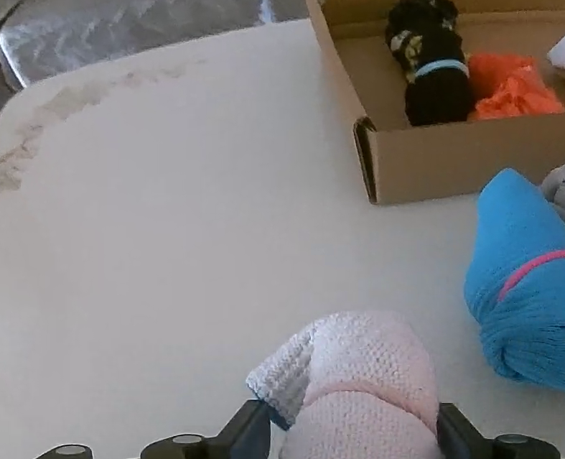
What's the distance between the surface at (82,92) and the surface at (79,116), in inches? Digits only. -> 2.0
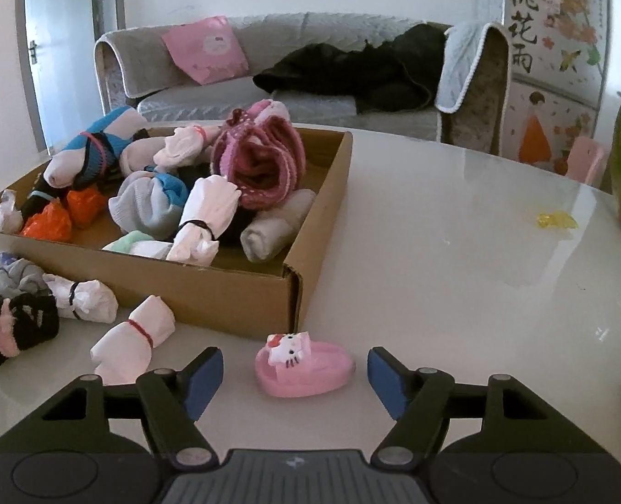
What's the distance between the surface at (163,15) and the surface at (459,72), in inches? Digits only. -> 66.4
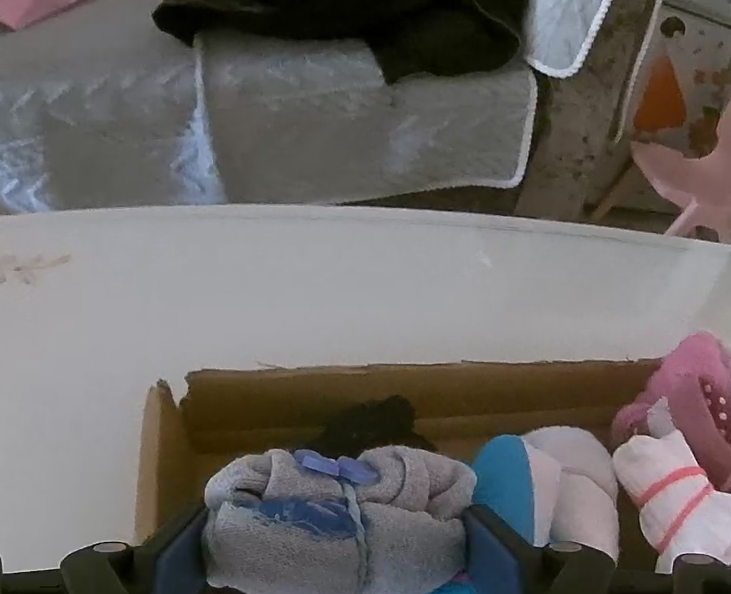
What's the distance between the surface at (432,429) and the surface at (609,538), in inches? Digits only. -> 3.9
